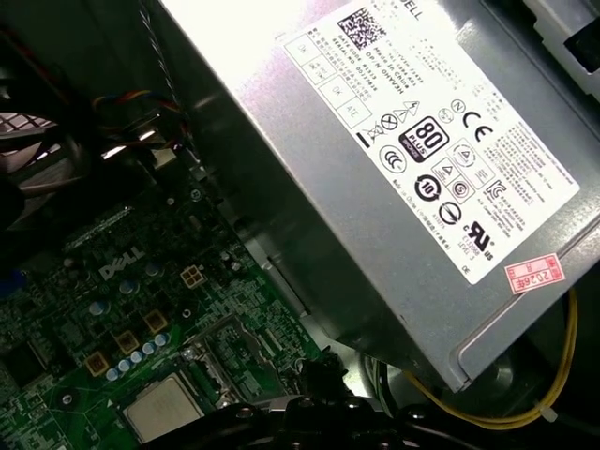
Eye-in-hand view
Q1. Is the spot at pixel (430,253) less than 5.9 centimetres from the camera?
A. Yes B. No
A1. B

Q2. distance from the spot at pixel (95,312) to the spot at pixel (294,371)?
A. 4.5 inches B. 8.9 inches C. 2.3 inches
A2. A

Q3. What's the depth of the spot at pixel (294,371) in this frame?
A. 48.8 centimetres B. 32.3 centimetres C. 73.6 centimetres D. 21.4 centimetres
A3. D

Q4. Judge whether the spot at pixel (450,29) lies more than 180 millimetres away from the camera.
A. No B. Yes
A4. A

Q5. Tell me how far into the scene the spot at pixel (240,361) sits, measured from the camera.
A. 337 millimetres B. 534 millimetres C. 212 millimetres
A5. C

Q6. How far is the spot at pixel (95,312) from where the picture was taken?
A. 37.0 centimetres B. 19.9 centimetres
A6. B

